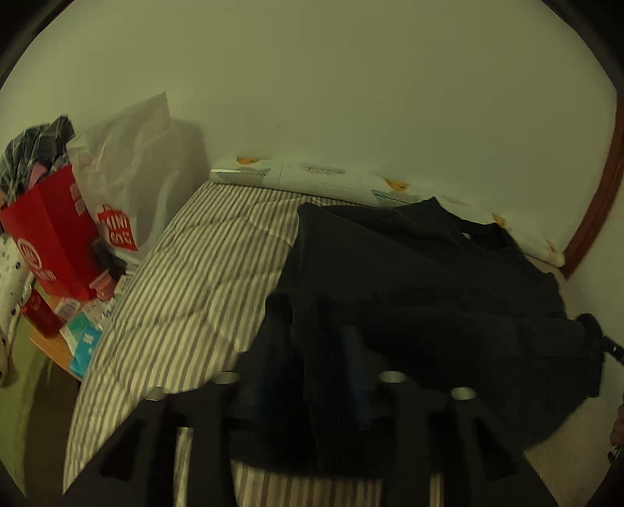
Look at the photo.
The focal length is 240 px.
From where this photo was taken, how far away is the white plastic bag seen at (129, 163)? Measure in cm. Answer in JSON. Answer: {"estimate_cm": 26.6}
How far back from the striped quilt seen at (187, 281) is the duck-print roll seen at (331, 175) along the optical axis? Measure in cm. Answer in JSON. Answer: {"estimate_cm": 13.6}
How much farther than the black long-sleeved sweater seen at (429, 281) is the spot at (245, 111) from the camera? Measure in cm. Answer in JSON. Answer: {"estimate_cm": 8.9}
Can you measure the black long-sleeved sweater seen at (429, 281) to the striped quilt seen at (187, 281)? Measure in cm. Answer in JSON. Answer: {"estimate_cm": 25.9}
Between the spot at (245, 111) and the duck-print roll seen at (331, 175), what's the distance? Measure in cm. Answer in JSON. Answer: {"estimate_cm": 18.4}
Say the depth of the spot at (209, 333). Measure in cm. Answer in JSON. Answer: {"estimate_cm": 19.4}
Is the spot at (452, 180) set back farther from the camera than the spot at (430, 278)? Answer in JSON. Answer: {"estimate": true}
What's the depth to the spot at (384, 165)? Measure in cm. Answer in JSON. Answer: {"estimate_cm": 37.8}
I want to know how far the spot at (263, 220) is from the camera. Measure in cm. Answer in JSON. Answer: {"estimate_cm": 31.3}
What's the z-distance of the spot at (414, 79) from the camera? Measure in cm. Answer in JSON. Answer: {"estimate_cm": 26.6}
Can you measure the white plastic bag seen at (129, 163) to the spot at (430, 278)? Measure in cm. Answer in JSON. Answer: {"estimate_cm": 44.6}
